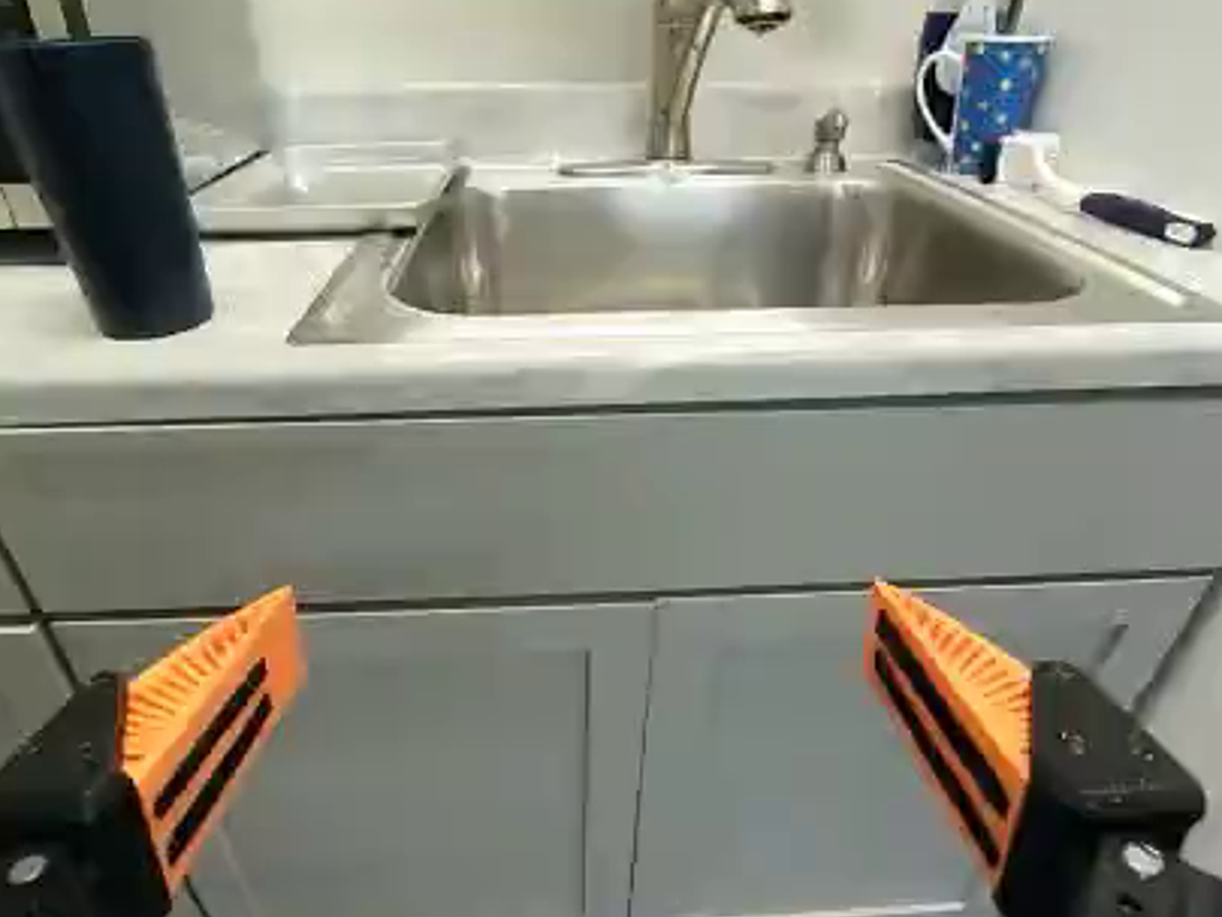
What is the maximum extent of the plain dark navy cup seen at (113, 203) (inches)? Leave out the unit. 6.7
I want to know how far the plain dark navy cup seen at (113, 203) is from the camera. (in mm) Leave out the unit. 419
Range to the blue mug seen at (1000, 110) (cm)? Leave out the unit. 79.5
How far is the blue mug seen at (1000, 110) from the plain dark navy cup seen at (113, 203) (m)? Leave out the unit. 0.865
